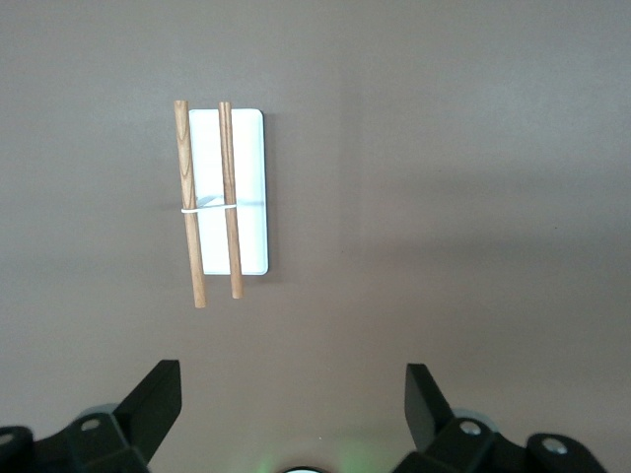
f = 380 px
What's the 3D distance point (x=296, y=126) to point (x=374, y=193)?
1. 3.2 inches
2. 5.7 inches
2. 5.7 inches

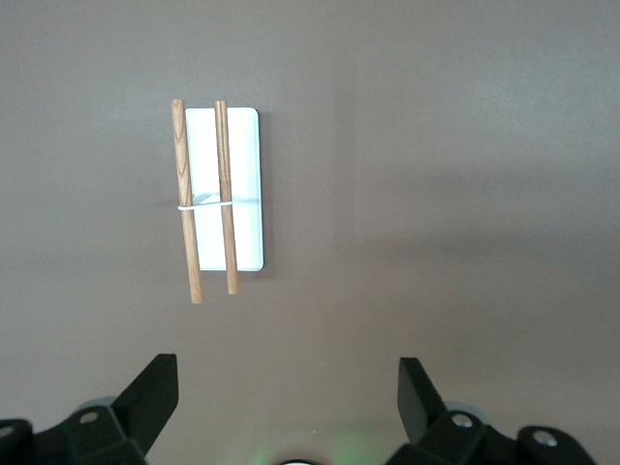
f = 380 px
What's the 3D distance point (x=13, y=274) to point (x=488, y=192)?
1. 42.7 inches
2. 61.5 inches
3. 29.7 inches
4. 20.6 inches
3. 29.7 inches

